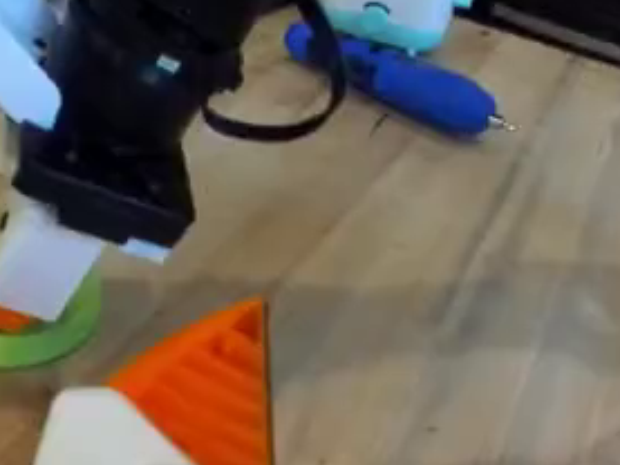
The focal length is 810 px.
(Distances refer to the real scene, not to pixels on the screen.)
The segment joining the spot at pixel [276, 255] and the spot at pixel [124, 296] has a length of 10 centimetres.
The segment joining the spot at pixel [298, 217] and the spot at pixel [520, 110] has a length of 32 centimetres.
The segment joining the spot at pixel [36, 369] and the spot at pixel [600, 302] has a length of 34 centimetres.
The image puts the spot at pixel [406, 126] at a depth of 69 centimetres.
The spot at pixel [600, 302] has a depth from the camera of 52 centimetres.
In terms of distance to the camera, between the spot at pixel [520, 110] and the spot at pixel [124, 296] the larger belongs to the spot at pixel [520, 110].
